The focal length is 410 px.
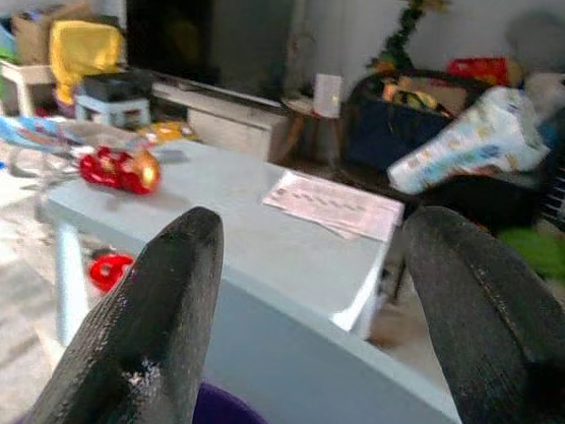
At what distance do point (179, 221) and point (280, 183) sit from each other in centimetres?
97.2

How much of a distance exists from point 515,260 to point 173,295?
60 millimetres

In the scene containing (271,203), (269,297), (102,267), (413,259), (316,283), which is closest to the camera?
(413,259)

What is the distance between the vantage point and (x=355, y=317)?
70.9 cm

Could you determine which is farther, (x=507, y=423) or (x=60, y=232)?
(x=60, y=232)

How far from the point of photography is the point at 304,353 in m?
0.417

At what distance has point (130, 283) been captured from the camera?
67 millimetres

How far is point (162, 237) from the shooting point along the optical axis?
8.1cm

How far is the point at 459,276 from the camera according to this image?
77 mm

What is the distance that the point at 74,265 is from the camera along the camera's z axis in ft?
3.168

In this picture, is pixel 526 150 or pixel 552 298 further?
pixel 526 150

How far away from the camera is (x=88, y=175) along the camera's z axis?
918 millimetres

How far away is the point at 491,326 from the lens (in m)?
0.067

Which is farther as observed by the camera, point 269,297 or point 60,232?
point 60,232

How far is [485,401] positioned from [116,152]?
3.191 ft

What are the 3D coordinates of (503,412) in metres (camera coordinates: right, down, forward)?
(0.034, 0.031, 0.065)

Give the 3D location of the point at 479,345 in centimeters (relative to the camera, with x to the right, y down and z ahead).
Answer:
(3.3, 2.2, 7.0)

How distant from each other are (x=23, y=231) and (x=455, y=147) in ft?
4.858

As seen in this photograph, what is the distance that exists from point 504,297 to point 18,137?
167.3 centimetres

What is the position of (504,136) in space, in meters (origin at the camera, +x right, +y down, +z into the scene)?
(0.594, -0.201, 1.097)

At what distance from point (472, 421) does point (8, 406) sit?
115.5cm

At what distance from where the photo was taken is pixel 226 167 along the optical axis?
1.107 meters

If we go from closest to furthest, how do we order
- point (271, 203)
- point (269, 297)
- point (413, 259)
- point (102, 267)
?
point (413, 259), point (269, 297), point (271, 203), point (102, 267)
